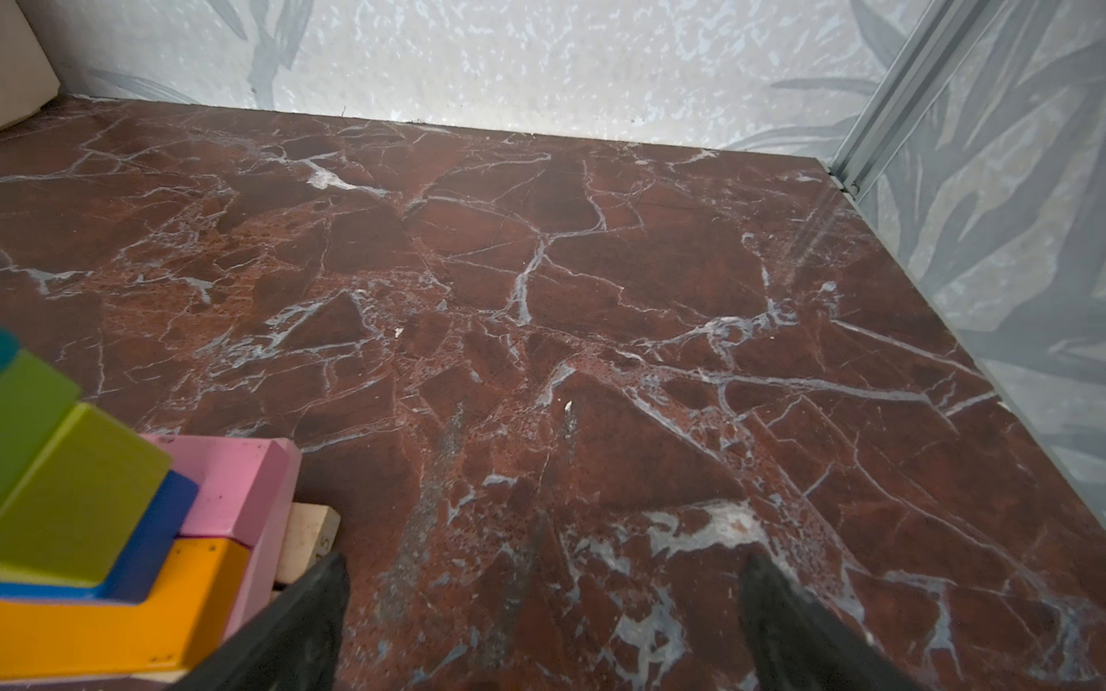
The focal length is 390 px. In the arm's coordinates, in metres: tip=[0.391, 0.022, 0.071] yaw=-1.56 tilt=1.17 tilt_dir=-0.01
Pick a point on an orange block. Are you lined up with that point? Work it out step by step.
Orange block: pixel (163, 634)
Going straight down, the gripper lands at: (525, 616)
Gap right in the image ≈ -0.094 m
Gap up in the image ≈ -0.010 m
Image right, in the arm's axes = (cos(yaw), sin(yaw)) = (cos(-1.56), sin(-1.56)) = (0.011, -1.000)
Image up, in the arm's axes = (-sin(yaw), cos(yaw)) = (1.000, 0.011)
Move = gap right * image right + gap up * image up = -0.094 * (0.011, -1.000) + (-0.010) * (1.000, 0.011) = (-0.011, 0.094) m
Target = tip + move = (0.391, 0.022) + (-0.011, 0.094) = (0.380, 0.116) m
Distance to move = sqrt((-0.011)^2 + 0.094^2) = 0.095 m
Lined up (within 0.02 m)? 0.095 >= 0.02, so no
